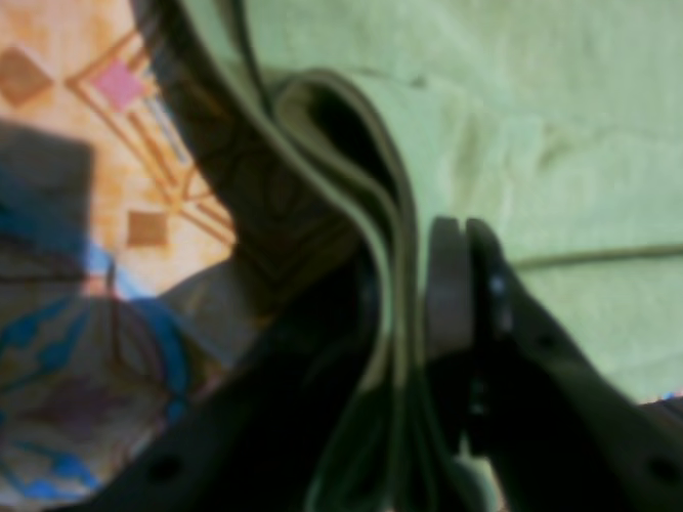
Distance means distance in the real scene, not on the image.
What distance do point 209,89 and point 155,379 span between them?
6.2 cm

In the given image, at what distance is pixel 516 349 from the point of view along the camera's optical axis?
0.267 ft

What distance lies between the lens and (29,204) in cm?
11.3

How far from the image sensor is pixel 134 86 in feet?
0.371

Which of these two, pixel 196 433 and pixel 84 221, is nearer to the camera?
pixel 196 433

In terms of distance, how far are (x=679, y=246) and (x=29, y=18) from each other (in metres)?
0.162

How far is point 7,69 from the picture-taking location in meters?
0.107

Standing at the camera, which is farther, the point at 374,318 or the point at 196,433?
the point at 374,318

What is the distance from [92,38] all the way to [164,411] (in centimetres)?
7.6

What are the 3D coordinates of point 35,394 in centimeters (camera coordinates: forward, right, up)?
(12.2, -6.1, -2.8)

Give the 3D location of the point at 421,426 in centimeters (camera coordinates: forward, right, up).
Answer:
(9.4, 1.4, -3.0)

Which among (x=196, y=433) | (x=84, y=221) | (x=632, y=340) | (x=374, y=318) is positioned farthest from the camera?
(x=632, y=340)

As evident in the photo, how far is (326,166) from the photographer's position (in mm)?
107

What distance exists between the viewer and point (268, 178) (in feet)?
0.407

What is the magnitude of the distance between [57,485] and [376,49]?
0.375ft

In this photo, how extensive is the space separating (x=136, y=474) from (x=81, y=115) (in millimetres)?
72

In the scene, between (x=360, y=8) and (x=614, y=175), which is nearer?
(x=360, y=8)

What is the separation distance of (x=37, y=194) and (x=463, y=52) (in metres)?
0.089

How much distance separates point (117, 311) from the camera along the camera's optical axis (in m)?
0.122

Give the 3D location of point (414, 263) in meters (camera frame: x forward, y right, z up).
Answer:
(0.099, 0.013, -0.001)

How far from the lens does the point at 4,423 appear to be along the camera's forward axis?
0.398 ft

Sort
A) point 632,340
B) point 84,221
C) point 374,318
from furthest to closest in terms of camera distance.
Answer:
point 632,340 > point 84,221 > point 374,318

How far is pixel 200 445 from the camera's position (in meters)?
0.070
